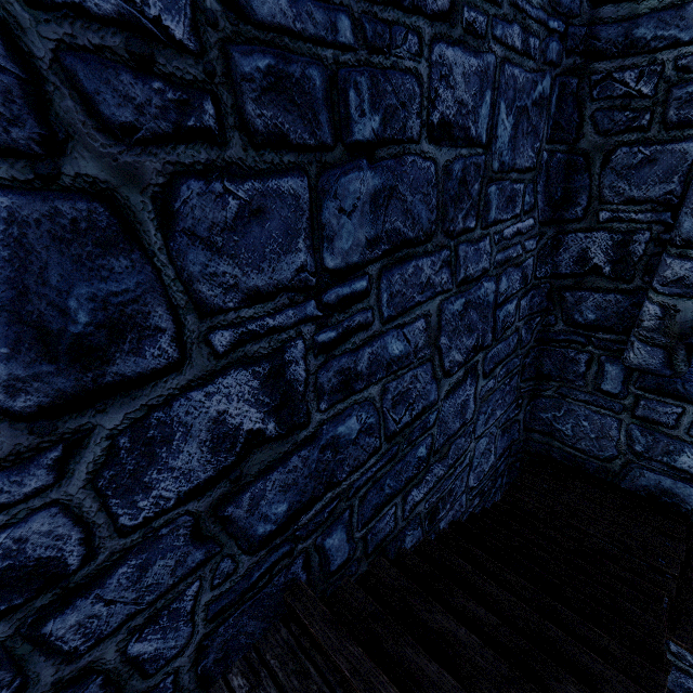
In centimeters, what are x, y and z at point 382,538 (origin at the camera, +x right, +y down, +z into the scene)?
(34, 179, 322)

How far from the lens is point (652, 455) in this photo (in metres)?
4.46

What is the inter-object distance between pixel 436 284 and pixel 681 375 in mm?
3388

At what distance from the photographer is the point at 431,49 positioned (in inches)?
83.4

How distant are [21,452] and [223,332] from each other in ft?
2.68

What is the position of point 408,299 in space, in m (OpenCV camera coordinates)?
(0.46, -0.35, 2.59)

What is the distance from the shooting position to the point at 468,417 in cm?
395

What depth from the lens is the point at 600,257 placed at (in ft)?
13.5

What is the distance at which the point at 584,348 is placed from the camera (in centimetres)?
458

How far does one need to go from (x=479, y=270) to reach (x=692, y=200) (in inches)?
83.0

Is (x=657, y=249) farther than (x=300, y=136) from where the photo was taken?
Yes

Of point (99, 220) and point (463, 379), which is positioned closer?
point (99, 220)

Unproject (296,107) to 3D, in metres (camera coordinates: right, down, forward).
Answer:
(-0.23, -1.10, 1.60)

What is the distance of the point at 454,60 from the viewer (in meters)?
2.29

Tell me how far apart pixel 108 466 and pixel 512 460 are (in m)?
5.76

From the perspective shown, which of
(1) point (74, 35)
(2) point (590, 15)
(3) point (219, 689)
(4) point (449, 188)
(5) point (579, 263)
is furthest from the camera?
(5) point (579, 263)

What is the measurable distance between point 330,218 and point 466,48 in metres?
1.65

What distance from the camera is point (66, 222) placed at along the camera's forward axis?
114cm

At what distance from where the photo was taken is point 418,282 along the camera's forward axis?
2619 mm

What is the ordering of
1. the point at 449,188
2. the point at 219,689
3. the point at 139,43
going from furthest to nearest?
the point at 449,188
the point at 219,689
the point at 139,43

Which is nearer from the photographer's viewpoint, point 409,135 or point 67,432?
point 67,432

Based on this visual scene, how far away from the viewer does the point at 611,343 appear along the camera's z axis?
4.34 metres

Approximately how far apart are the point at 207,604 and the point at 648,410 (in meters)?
5.16
